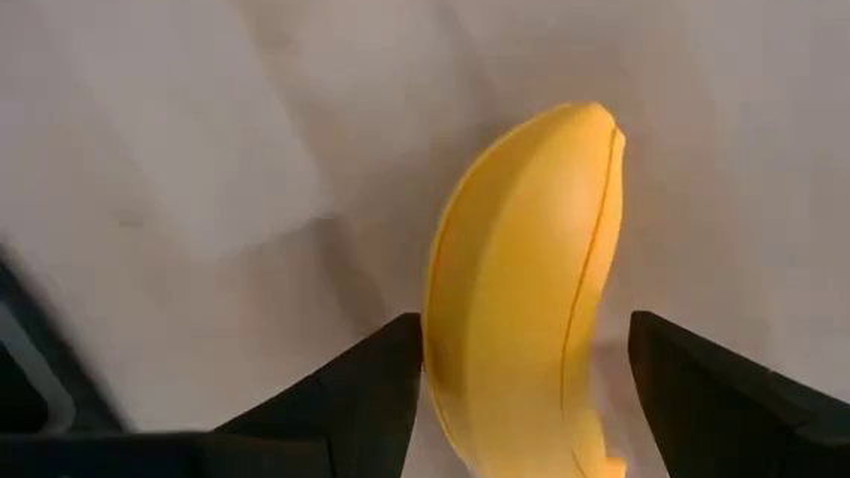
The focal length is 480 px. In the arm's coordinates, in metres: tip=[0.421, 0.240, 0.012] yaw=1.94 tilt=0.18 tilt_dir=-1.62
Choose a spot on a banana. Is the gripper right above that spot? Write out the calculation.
Banana: at (527, 233)
Going straight down, the gripper lands at: (533, 330)
Error right in the picture ≈ -0.001 m
Error up in the picture ≈ 0.026 m
Picture right, in the arm's axes = (cos(yaw), sin(yaw)) = (cos(1.94), sin(1.94)) = (-0.361, 0.933)
Picture up, in the arm's axes = (-sin(yaw), cos(yaw)) = (-0.933, -0.361)
Move = error right × picture right + error up × picture up = -0.001 × (-0.361, 0.933) + 0.026 × (-0.933, -0.361) = (-0.024, -0.010) m
New position = tip + move = (0.421, 0.240) + (-0.024, -0.010) = (0.397, 0.230) m
Distance to move = √((-0.024)² + (-0.010)²) = 0.026 m
Lined up (within 0.02 m)? 0.026 ≥ 0.02, so no
